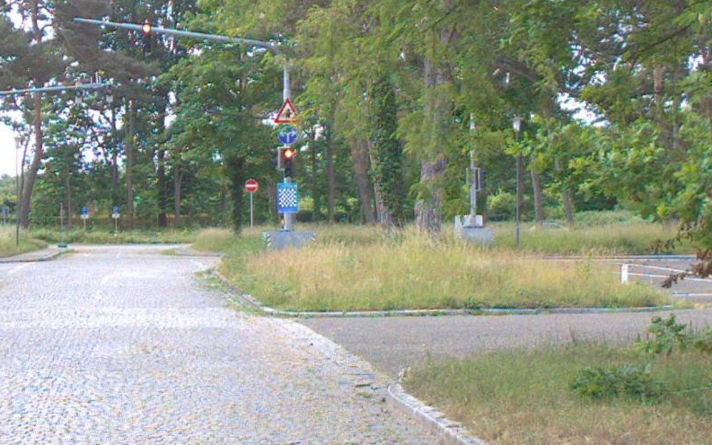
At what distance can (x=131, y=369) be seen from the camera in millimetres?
14964

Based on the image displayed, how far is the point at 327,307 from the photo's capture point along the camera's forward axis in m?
24.7

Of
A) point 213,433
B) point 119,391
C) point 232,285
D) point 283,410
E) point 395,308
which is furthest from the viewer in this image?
point 232,285

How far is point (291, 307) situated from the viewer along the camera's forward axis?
25627 mm

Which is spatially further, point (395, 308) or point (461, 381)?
point (395, 308)

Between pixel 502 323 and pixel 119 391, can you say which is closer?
pixel 119 391

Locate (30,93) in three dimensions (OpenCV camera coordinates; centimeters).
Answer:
(-1360, -516, 5956)

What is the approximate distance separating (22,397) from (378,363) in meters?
4.94

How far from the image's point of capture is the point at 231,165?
243ft

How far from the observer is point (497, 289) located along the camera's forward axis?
2538 centimetres

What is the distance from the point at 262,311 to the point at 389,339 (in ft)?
23.8

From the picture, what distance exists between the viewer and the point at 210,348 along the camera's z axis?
57.5 feet

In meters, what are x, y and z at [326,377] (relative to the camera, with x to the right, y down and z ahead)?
(-0.30, 1.51, 14.92)

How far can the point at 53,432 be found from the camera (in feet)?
34.3

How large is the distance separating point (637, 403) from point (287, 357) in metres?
7.18

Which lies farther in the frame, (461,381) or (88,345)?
(88,345)

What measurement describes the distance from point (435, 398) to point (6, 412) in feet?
11.7

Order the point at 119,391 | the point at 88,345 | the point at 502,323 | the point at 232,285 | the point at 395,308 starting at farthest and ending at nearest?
the point at 232,285 → the point at 395,308 → the point at 502,323 → the point at 88,345 → the point at 119,391

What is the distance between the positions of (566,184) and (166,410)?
12.6ft

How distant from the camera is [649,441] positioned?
30.3 ft

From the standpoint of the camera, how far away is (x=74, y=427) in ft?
35.3

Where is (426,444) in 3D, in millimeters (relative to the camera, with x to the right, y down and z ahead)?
(502, 1540, 10703)

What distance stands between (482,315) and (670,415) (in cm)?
1433
